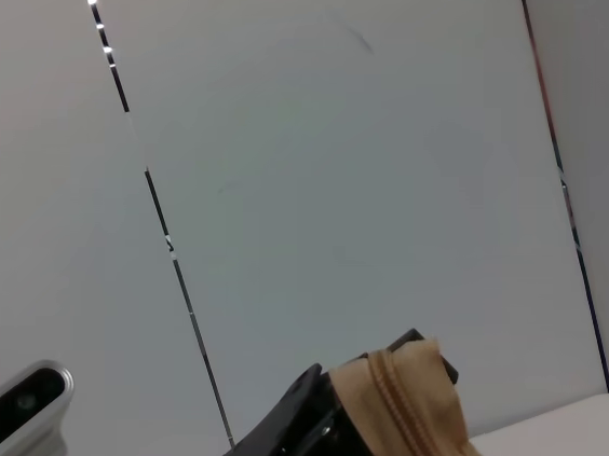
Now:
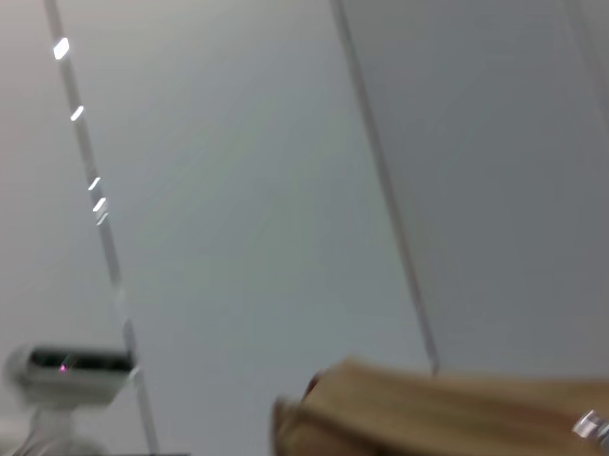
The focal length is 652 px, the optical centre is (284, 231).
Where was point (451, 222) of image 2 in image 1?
out of view
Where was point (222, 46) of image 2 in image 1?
out of view
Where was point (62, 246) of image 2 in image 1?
[75, 122]
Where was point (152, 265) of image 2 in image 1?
[201, 140]
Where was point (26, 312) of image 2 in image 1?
[43, 213]
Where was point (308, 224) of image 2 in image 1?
[416, 64]
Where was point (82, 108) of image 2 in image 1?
out of view
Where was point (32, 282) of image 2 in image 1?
[44, 174]
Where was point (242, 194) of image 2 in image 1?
[318, 26]
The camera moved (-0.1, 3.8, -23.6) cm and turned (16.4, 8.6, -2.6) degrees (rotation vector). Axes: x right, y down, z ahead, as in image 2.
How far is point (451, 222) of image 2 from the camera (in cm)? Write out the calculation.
Match in image 1: out of view, so can't triangulate
Depth ≈ 84.5 cm
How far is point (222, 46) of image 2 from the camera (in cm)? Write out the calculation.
Match in image 1: out of view, so can't triangulate
Depth ≈ 86.6 cm
